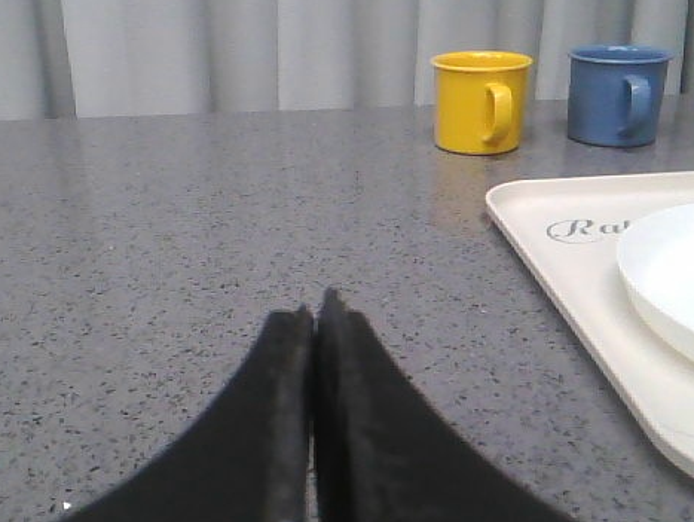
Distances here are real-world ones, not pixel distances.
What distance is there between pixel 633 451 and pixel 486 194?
0.709 ft

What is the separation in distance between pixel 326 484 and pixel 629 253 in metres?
0.291

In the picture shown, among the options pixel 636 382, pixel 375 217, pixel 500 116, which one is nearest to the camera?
pixel 636 382

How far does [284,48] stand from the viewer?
0.691 m

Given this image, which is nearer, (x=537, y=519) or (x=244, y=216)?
(x=537, y=519)

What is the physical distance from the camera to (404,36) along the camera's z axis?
0.703 meters

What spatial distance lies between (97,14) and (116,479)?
0.539 metres

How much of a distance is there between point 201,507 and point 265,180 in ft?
1.503

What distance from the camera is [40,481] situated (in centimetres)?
24.2

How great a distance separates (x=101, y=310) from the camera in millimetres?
346

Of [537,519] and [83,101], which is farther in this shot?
[83,101]

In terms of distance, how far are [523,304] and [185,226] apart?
208mm

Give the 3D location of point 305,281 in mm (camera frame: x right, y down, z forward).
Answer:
(-21, 10, 367)

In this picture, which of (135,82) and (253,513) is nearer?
(253,513)

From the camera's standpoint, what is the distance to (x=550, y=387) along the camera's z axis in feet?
0.931

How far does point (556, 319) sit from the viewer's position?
1.084 ft

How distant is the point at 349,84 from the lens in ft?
2.339

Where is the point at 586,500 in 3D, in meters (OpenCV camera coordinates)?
(0.072, 0.071, 0.231)

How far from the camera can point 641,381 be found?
0.283m

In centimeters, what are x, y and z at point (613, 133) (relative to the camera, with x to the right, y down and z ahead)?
(20.7, -10.0, 57.2)

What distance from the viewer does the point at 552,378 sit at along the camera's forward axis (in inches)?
11.37

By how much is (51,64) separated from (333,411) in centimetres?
69.4

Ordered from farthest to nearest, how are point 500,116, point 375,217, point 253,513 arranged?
point 500,116 → point 375,217 → point 253,513
